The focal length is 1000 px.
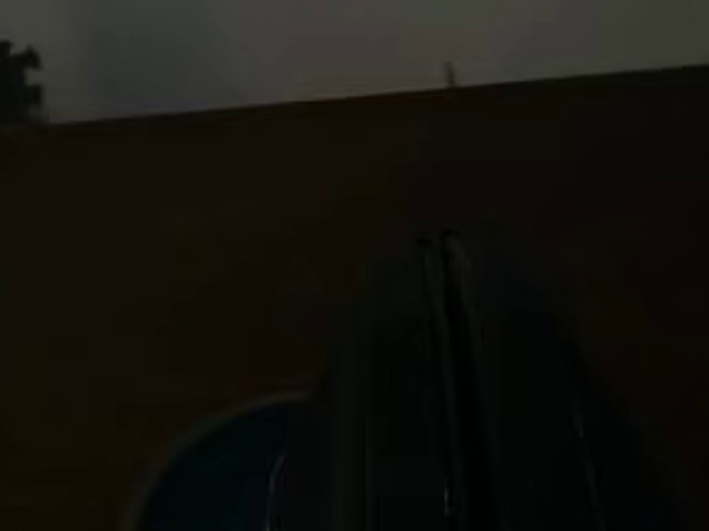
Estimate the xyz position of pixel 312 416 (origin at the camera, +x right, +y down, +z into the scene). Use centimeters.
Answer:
(-0.3, 1.2, 8.4)

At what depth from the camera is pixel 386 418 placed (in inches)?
3.16

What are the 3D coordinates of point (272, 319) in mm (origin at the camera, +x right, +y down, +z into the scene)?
(-34, 22, 427)

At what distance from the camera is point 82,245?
476 millimetres

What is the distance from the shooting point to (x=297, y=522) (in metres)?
0.078

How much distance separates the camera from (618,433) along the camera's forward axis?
8.6 centimetres

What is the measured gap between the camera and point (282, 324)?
1.389 feet

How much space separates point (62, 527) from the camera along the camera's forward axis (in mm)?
333

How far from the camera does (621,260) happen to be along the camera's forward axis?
466mm

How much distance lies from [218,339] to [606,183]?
22.7cm

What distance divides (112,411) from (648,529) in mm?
323

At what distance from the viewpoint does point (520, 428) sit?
0.079 meters

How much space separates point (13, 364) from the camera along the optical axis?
0.403 m

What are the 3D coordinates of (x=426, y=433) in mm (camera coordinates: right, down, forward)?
(5, 12, 79)
